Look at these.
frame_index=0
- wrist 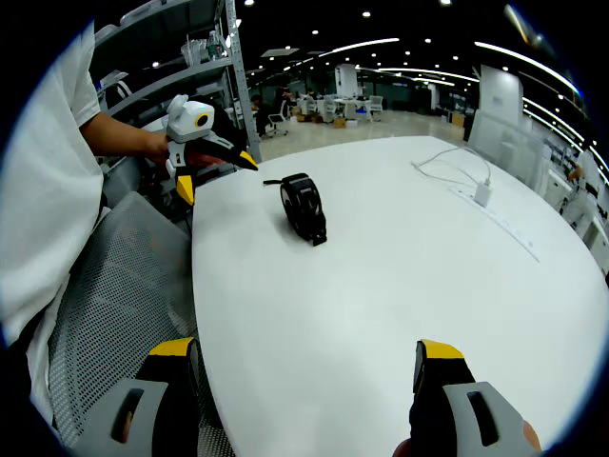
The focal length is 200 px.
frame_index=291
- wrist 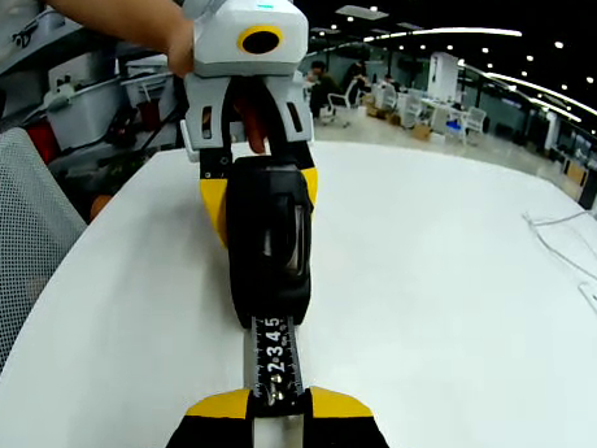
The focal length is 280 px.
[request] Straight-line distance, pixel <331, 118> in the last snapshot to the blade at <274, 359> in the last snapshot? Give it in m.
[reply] The blade at <274, 359> in the last snapshot lies at a distance from pixel <331, 118> in the last snapshot of about 3.998 m.
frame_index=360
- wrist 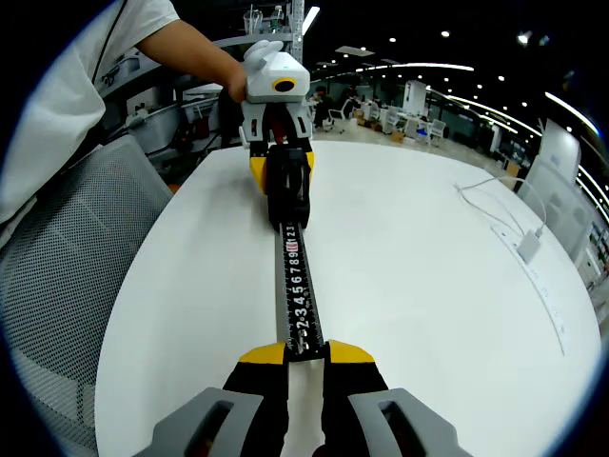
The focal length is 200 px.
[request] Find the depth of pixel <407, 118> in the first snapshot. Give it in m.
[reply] From where the picture was taken, pixel <407, 118> in the first snapshot is about 3.739 m away.
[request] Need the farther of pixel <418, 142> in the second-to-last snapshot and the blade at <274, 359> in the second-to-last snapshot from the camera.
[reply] From the camera's viewpoint, the farther of pixel <418, 142> in the second-to-last snapshot and the blade at <274, 359> in the second-to-last snapshot is pixel <418, 142> in the second-to-last snapshot.
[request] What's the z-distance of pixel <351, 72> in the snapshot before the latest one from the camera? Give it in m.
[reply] Relative to the camera, pixel <351, 72> in the snapshot before the latest one sits at a depth of 4.627 m.
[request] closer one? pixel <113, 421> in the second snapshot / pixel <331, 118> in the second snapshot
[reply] Weighing pixel <113, 421> in the second snapshot against pixel <331, 118> in the second snapshot for camera distance, the nearer is pixel <113, 421> in the second snapshot.
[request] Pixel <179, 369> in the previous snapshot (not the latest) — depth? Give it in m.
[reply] The image puts pixel <179, 369> in the previous snapshot (not the latest) at a depth of 0.123 m.
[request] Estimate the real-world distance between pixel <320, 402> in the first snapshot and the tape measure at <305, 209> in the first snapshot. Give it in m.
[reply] The Euclidean distance from pixel <320, 402> in the first snapshot to the tape measure at <305, 209> in the first snapshot measures 0.241 m.
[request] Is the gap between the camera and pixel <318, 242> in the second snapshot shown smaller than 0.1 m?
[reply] No
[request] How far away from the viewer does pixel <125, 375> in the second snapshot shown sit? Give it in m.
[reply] From where the picture was taken, pixel <125, 375> in the second snapshot shown is about 0.112 m away.
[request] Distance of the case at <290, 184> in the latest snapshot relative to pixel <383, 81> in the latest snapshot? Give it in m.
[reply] Taking depth into account, pixel <383, 81> in the latest snapshot and the case at <290, 184> in the latest snapshot are 5.726 m apart.
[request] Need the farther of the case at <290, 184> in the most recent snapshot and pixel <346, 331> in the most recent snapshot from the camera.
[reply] Of the two, the case at <290, 184> in the most recent snapshot and pixel <346, 331> in the most recent snapshot, the farther is the case at <290, 184> in the most recent snapshot.
